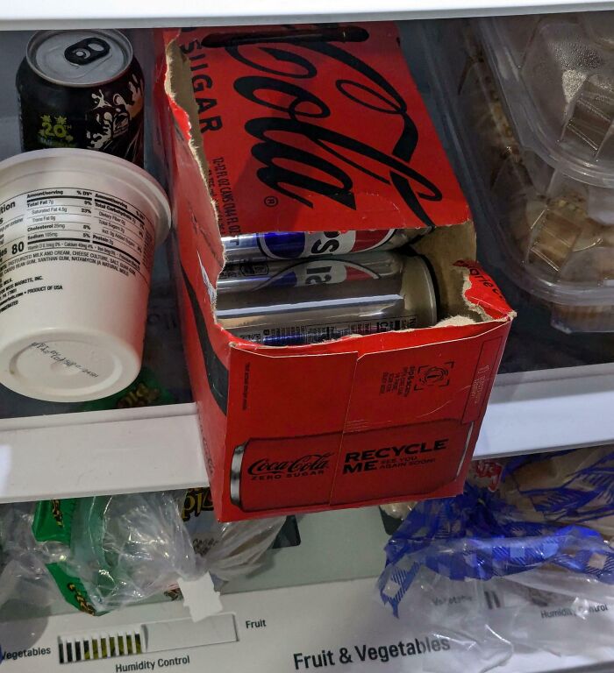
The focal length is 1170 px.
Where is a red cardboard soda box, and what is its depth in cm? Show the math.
Location: (322, 178)
Endpoints: (273, 27), (367, 504)
Apparent span = √((367 - 273)² + (504 - 27)²) = 486 px
Actual span ≈ 22.7 cm
Distance from the camera = focal length × actual span / apparent span = 1170 × 22.7 / 486 = 54.6 cm
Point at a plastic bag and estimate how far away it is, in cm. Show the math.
Location: (117, 548)
Endpoints: (37, 539), (193, 549)
Apparent span = √((193 - 37)² + (549 - 539)²) = 156 px
Actual span ≈ 10.1 cm
Distance from the camera = focal length × actual span / apparent span = 1170 × 10.1 / 156 = 75.8 cm
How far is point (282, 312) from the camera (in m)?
0.540
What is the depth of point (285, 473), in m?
0.557
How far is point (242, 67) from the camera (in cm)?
57.7
